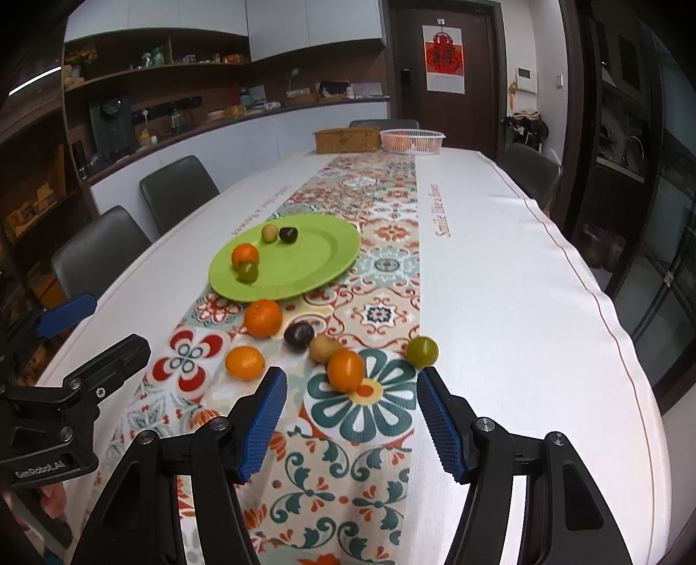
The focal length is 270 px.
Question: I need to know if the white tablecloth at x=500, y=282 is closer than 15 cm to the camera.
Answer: no

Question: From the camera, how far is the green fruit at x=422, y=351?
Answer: 21.3 cm

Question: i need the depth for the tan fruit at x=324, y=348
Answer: 22.5 cm

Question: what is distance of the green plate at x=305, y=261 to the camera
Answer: 35.7 cm

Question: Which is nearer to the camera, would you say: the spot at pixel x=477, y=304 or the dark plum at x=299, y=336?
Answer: the dark plum at x=299, y=336

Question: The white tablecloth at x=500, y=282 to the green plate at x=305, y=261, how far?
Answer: 25.8 cm

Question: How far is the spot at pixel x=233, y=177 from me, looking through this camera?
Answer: 140.6 cm

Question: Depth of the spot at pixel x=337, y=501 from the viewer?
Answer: 14.6 cm

